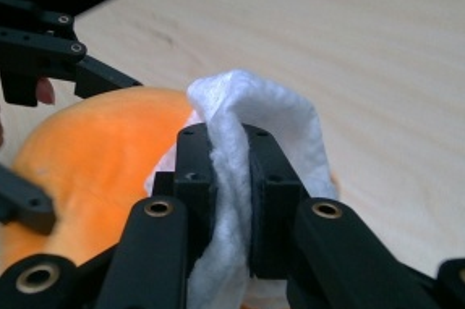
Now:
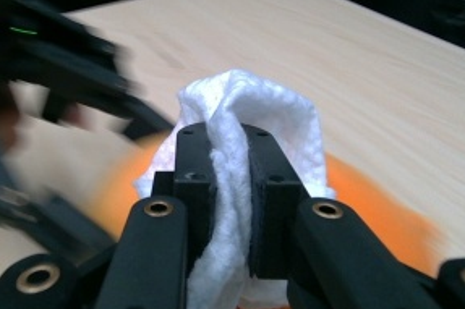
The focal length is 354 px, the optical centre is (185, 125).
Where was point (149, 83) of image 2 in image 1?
[145, 64]
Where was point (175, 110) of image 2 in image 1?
[171, 84]
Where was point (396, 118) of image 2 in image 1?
[419, 30]
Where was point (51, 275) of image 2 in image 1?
on the gripper
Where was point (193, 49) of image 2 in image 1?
[187, 21]
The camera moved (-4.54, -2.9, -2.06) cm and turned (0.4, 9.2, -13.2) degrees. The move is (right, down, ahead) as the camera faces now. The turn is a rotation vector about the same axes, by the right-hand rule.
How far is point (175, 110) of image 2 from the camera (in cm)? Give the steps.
Match in image 1: (171, 84)
Lens distortion: small
Corrected for the turn = (171, 84) rotated by (-0.4, -9.2, 13.2) degrees = (123, 77)
Disparity in x = 123 - 175 = -52 px
Pixels from centre = 123 - 185 = -62 px
Depth = (focal length * move right - pixels from centre * move ahead) / disparity = (354 * (-4.54) - (-62) * (-2.06)) / (-52) = (-1607.16 - 127.72) / (-52) = -1734.88 / (-52) = 33.4 cm
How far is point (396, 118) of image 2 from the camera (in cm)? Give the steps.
Match in image 1: (419, 30)
Lens distortion: small
Corrected for the turn = (419, 30) rotated by (-0.4, -9.2, 13.2) degrees = (358, 86)
Disparity in x = 358 - 396 = -38 px
Pixels from centre = 358 - 185 = 173 px
Depth = (focal length * move right - pixels from centre * move ahead) / disparity = (354 * (-4.54) - 173 * (-2.06)) / (-38) = (-1607.16 - (-356.38)) / (-38) = -1250.78 / (-38) = 32.9 cm
